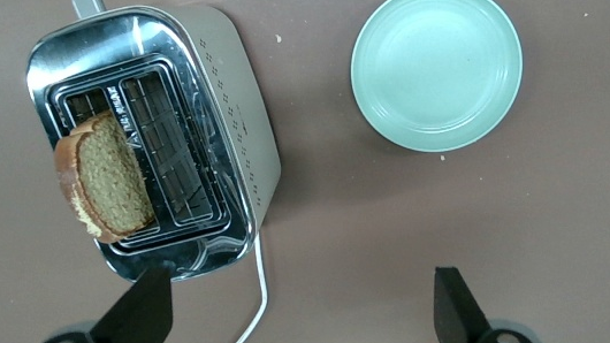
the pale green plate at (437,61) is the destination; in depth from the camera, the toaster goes farther
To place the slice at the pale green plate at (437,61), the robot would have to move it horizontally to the right in the image.
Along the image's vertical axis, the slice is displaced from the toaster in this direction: down.
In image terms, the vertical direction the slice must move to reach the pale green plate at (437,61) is up.
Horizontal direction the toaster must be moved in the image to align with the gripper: right.
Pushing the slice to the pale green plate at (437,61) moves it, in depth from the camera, farther
